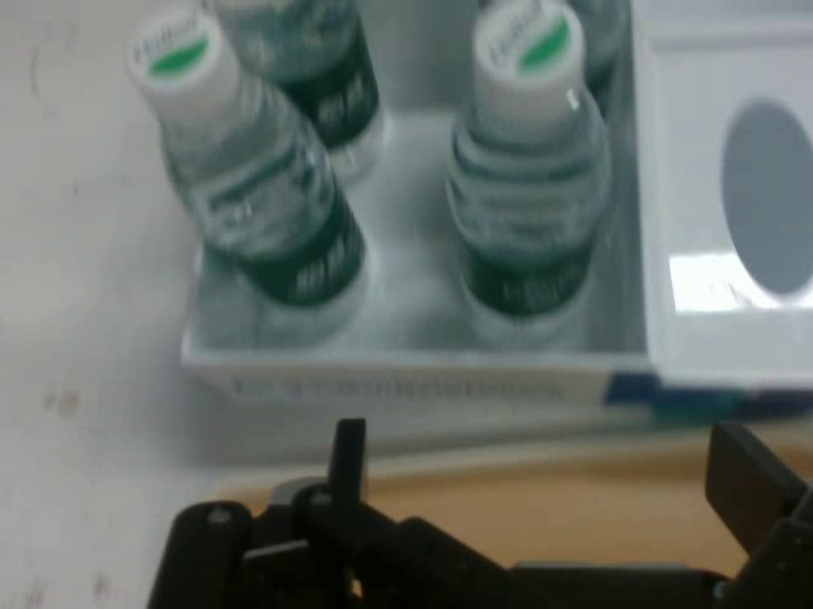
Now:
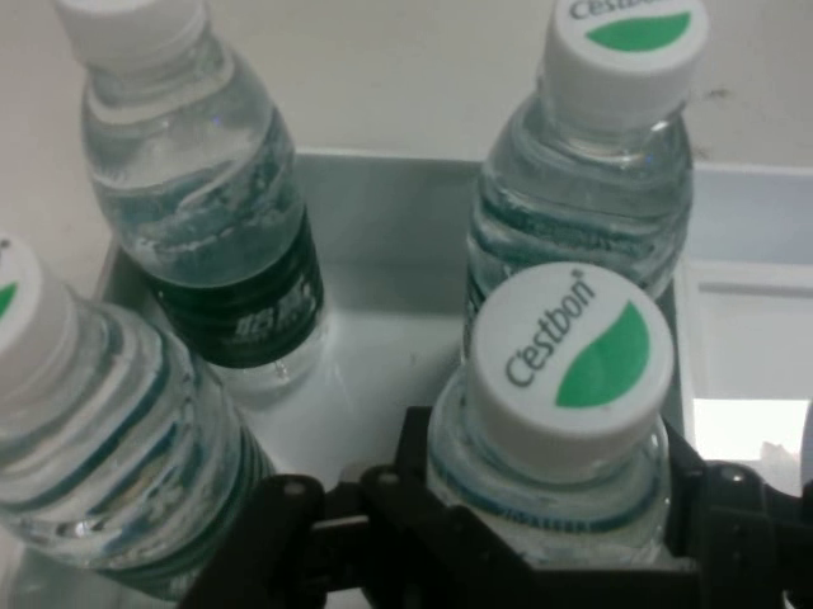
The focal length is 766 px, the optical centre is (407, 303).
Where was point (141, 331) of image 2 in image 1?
[268, 90]
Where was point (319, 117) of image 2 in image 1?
out of view
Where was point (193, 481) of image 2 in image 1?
[308, 191]
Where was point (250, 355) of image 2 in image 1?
[329, 143]
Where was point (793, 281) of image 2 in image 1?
[723, 40]
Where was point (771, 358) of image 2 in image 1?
[704, 98]
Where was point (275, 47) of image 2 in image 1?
out of view
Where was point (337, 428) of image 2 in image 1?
[396, 201]
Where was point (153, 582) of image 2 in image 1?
[285, 276]
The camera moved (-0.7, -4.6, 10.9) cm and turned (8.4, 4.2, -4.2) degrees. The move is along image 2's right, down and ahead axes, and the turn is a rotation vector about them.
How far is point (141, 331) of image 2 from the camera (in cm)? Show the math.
In image 1: (268, 90)
Lens distortion: small
Corrected for the turn = (268, 90) rotated by (-8.4, -4.2, 4.2) degrees = (226, 193)
Shift in y = 193 - 331 = -138 px
Pixels from centre = 193 - 303 = -110 px
Depth = (focal length * move down - pixels from centre * move ahead) / shift = (766 * (-4.6) - (-110) * 10.9) / (-138) = (-3523.6 - (-1199)) / (-138) = -2324.6 / (-138) = 16.8 cm
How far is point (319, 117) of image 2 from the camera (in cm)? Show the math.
In image 1: out of view, so can't triangulate
Depth by eye: about 39.9 cm
